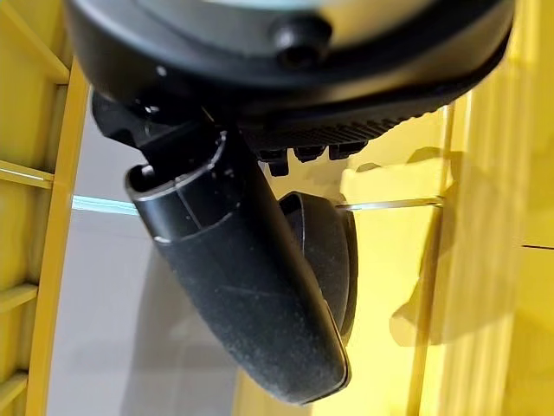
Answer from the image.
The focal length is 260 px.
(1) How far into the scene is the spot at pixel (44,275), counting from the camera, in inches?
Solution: I'd estimate 15.9 inches.
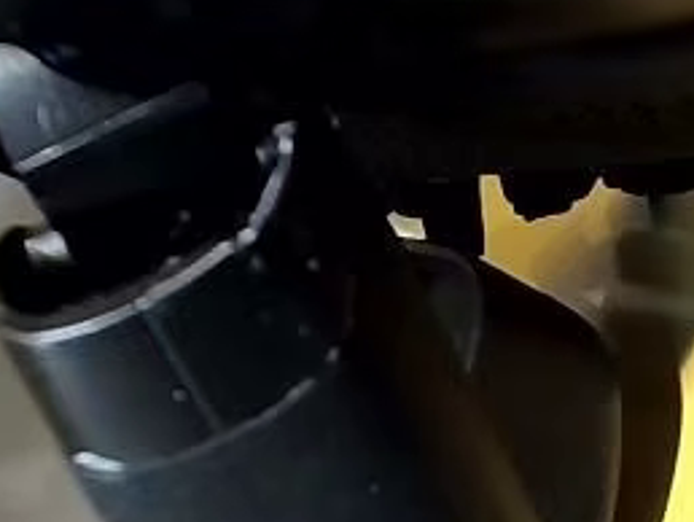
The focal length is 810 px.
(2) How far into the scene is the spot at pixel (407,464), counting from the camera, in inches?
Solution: I'd estimate 2.4 inches.
